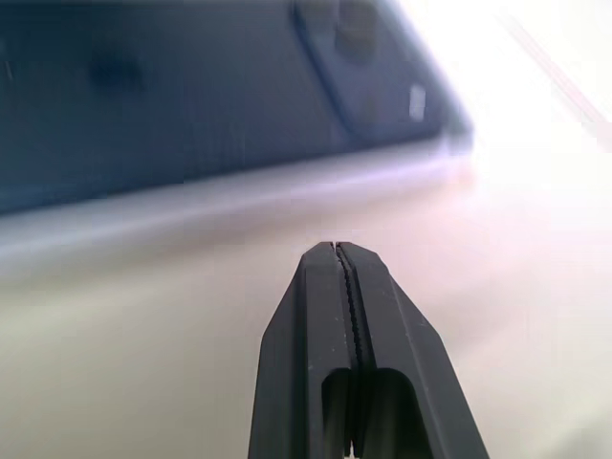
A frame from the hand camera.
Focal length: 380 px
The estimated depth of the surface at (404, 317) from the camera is sixty-eight millimetres.
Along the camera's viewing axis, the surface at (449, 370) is sixty-two millimetres out.
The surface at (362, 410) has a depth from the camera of sixty-three millimetres.
